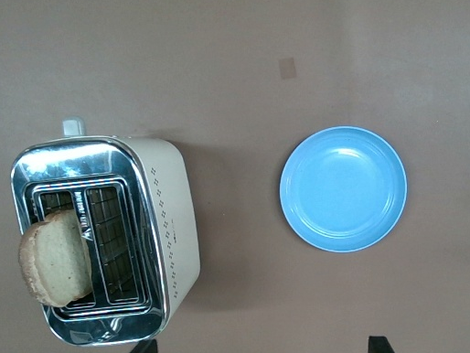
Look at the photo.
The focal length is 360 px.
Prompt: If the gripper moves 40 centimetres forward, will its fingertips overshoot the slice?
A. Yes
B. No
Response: A

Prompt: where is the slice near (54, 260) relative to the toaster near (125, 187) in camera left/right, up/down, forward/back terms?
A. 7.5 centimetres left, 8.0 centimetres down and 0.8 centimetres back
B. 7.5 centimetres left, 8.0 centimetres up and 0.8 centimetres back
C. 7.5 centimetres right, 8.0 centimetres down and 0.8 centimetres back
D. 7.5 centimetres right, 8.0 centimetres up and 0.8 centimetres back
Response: A

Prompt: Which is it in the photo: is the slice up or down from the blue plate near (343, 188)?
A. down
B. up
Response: A

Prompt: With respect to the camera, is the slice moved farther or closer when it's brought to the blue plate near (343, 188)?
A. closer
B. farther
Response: B

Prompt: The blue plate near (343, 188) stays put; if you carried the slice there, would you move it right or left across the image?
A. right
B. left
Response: A

